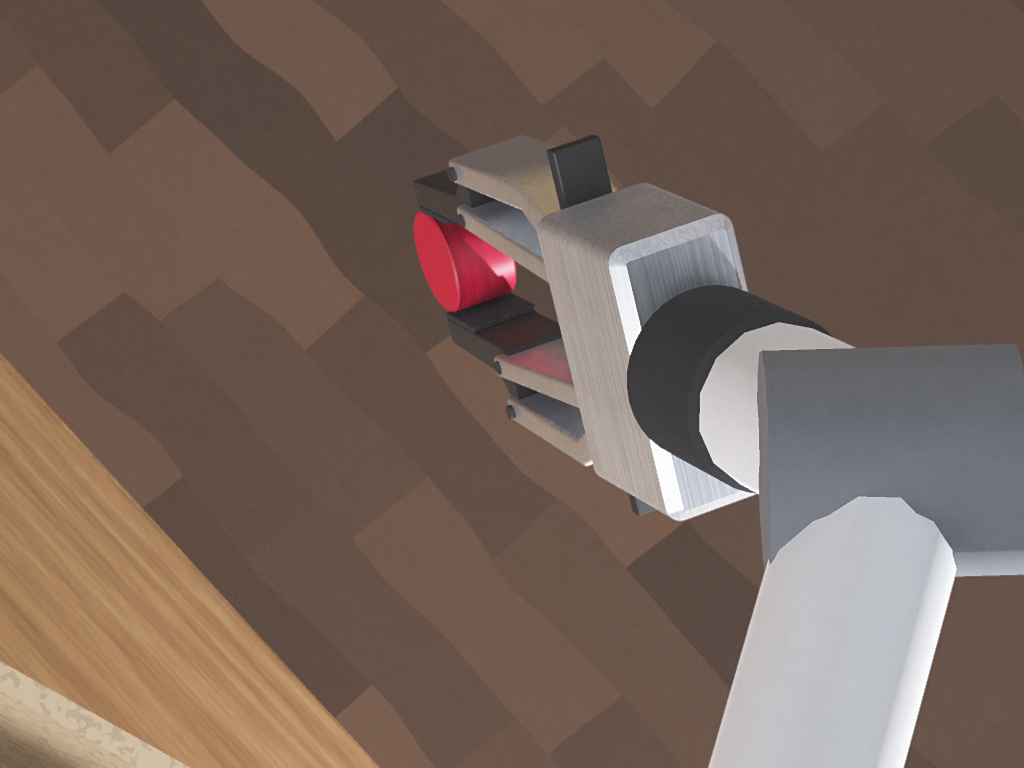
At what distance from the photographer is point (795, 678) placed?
1.094m

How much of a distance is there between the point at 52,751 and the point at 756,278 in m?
1.103

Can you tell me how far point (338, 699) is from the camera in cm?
253.1

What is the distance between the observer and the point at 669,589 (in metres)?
2.545

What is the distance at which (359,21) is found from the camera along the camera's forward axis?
2.639 meters

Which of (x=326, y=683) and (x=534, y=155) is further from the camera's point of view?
(x=326, y=683)

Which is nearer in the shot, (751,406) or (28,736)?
(751,406)

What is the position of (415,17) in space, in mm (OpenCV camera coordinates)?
(-57, -218, 2639)

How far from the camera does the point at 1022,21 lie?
2634mm

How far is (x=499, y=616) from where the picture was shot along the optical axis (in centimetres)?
254.2

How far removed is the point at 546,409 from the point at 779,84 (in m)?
1.282

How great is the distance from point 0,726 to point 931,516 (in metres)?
0.542

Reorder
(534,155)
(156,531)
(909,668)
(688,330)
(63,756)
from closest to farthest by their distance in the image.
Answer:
(909,668) < (688,330) < (534,155) < (63,756) < (156,531)

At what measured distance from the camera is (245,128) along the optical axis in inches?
103.22

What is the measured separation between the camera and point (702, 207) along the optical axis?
4.112ft

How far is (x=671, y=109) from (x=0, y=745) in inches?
42.48

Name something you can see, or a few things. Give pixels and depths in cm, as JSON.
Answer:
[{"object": "cylinder", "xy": [461, 264], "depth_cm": 140.2}]

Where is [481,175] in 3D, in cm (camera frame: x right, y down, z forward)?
(-0.9, -6.3, 133.5)
